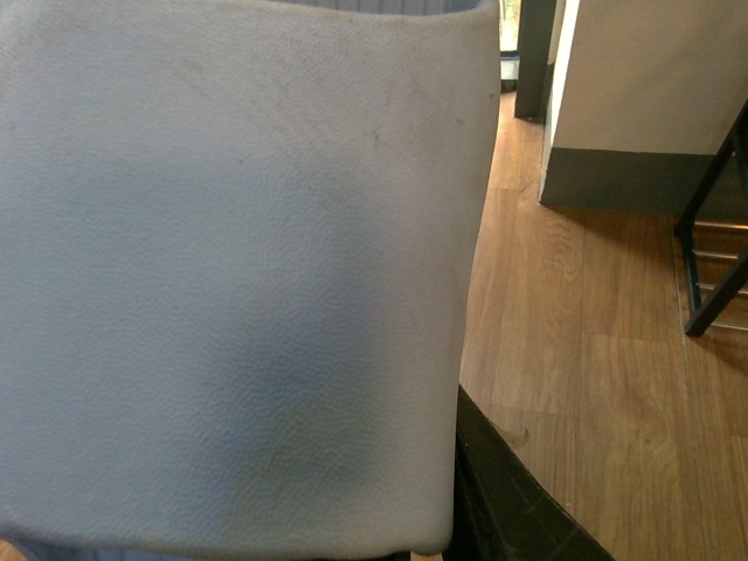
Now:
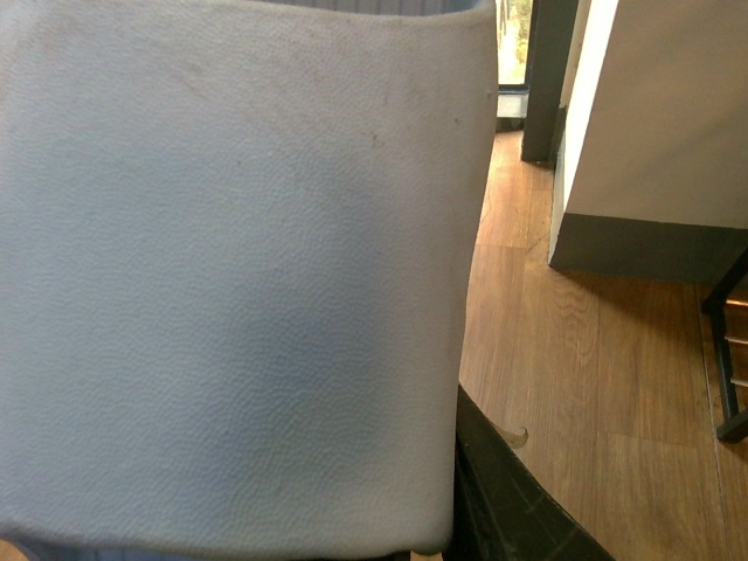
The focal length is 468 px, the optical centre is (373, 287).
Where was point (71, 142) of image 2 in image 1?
moved
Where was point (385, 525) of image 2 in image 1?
on the gripper
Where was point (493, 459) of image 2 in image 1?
on the gripper
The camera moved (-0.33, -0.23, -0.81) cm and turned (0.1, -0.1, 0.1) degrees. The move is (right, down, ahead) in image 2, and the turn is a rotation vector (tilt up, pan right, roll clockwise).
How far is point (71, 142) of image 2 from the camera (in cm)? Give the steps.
In image 1: it moved, so can't triangulate
Estimated depth ≈ 6.0 cm
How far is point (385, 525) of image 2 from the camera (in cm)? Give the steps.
In image 1: it moves with the camera, so can't triangulate
Estimated depth ≈ 5.7 cm
